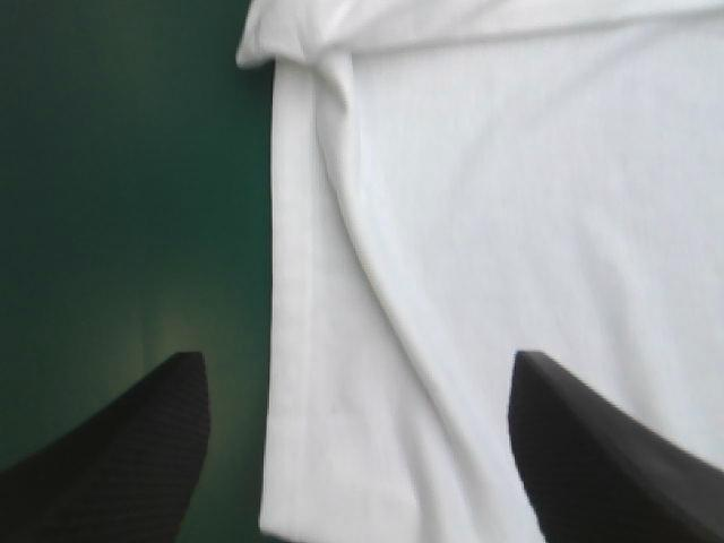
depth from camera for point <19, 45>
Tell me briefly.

Close to 0.315m.

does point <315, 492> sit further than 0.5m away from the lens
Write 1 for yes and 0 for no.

0

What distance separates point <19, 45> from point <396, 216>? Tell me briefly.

Estimated: 0.230m.

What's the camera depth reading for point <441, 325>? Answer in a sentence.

I'd estimate 0.298m.

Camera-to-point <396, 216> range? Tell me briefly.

Looks like 0.301m.

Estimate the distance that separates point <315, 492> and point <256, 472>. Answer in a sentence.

My estimate is 0.033m.

